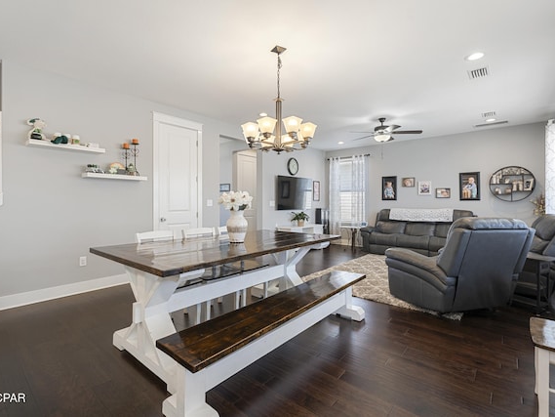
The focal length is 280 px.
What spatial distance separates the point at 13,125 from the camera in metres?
3.04

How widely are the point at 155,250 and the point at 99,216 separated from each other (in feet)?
6.75

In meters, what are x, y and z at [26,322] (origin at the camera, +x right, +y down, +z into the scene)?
(-2.44, 1.11, 2.66)

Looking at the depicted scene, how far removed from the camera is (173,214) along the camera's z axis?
14.8 feet

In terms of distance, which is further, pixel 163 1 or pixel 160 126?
pixel 160 126

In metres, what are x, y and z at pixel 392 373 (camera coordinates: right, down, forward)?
(0.80, 1.15, 2.00)

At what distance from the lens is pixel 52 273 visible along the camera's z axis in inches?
131

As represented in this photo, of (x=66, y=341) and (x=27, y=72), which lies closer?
(x=66, y=341)

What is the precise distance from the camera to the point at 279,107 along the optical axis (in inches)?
120

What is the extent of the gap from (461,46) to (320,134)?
3.63 m

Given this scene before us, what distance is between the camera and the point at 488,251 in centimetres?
276

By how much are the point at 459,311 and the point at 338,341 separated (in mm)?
1431

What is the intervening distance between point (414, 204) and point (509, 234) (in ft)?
14.5

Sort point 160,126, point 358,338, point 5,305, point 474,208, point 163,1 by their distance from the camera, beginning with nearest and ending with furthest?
point 163,1 → point 358,338 → point 5,305 → point 160,126 → point 474,208

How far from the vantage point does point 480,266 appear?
282 cm

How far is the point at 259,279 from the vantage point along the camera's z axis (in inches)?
114

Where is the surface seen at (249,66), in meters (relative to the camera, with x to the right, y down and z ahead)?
(-0.32, -1.56, 3.12)

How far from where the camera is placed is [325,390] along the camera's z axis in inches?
71.4

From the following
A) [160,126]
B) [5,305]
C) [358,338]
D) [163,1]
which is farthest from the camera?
[160,126]

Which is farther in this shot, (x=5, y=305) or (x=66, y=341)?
(x=5, y=305)

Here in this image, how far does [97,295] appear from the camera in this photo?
3.45 m

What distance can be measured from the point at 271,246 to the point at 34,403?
1.82 metres

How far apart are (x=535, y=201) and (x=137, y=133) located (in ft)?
23.6
